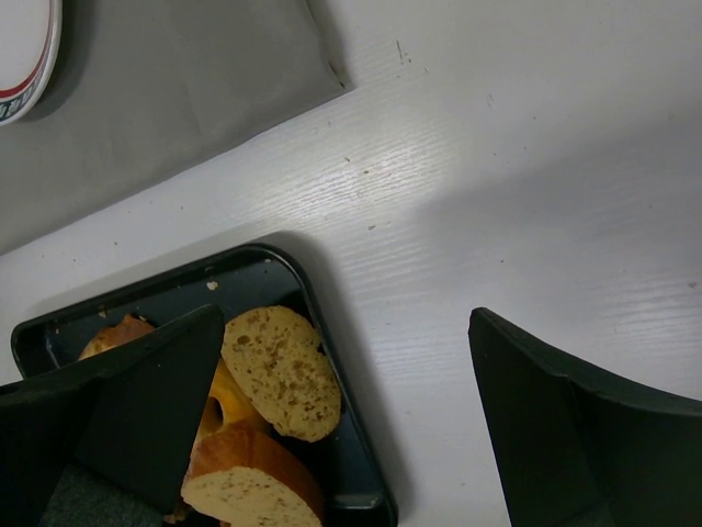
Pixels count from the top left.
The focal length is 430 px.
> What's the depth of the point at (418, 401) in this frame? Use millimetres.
The depth is 291 mm.
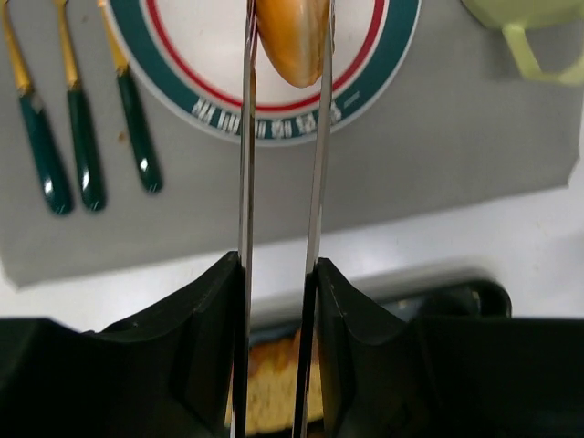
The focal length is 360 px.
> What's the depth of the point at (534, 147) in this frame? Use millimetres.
The depth is 291 mm.
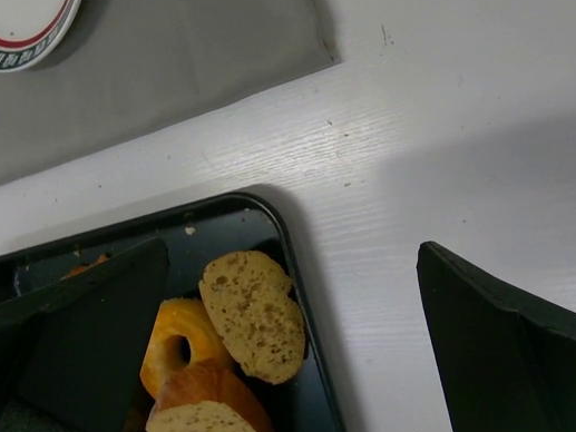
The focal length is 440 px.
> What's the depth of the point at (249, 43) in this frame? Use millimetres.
The depth is 290 mm.
